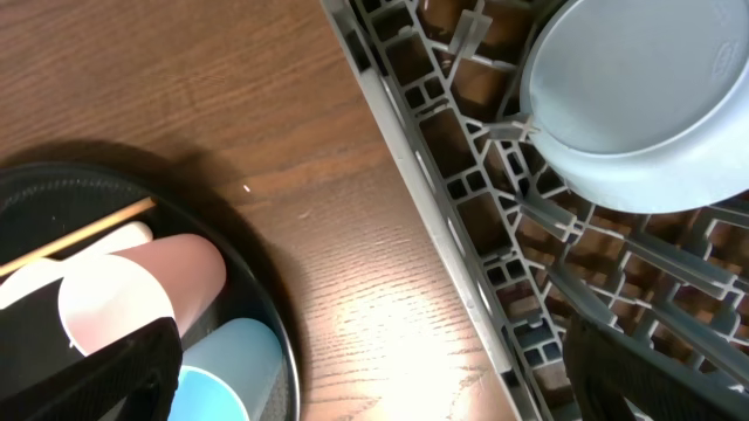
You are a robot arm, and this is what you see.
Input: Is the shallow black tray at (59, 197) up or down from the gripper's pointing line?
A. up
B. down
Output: B
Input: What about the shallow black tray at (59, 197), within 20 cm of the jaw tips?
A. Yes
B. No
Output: B
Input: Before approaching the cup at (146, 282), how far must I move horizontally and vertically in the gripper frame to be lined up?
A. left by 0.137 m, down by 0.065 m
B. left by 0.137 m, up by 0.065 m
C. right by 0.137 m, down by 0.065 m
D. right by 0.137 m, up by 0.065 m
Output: A
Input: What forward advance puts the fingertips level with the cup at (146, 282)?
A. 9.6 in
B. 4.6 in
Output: B
